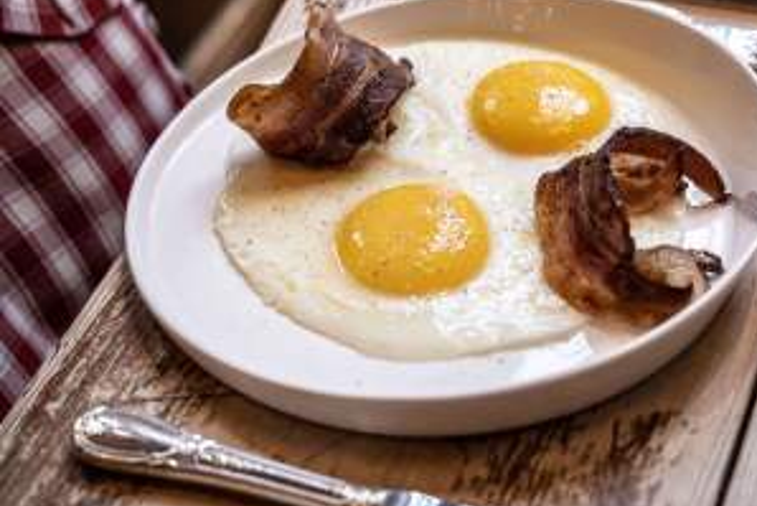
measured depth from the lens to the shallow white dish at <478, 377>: 745 mm
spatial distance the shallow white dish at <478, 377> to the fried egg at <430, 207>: 76 mm
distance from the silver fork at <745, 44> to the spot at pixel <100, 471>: 298 mm
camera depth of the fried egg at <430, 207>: 797 mm
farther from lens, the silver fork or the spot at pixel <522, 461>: The silver fork
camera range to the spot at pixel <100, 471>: 748 mm
